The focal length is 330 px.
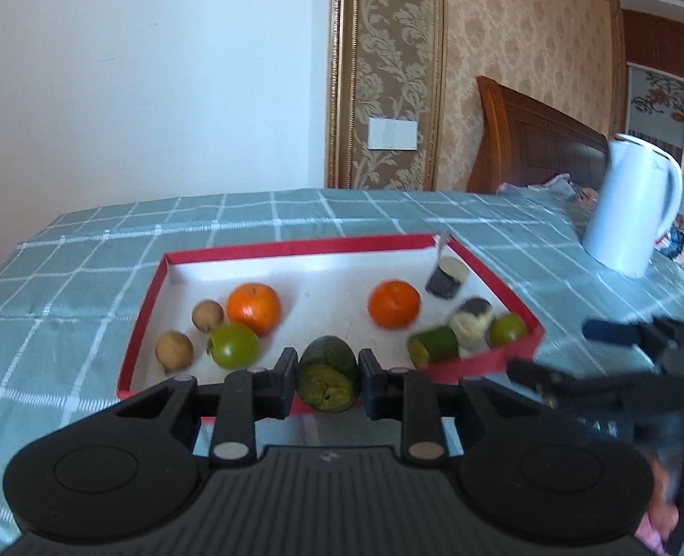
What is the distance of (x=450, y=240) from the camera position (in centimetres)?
38.2

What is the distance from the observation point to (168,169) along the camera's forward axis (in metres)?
0.72

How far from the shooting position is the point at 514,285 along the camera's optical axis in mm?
366

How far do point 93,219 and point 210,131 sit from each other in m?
0.38

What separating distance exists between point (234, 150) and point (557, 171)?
4.845 ft

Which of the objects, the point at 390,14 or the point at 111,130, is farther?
the point at 390,14

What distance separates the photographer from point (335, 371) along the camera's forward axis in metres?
0.13

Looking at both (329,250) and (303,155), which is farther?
(303,155)

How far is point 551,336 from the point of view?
283 mm

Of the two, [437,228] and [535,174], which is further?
[535,174]

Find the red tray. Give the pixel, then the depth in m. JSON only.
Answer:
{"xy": [294, 247], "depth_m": 0.345}

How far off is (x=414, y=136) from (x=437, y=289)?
2.489 feet

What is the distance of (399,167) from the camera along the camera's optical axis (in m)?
0.95

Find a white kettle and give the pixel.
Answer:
[631, 211]

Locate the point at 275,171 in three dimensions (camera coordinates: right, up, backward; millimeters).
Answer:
(-181, 292, -867)

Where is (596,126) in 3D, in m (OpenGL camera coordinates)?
(1.873, 1.092, -1.711)

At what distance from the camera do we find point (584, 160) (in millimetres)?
1563

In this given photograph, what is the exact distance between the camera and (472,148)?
1.15 metres

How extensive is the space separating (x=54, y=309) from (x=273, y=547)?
370 millimetres
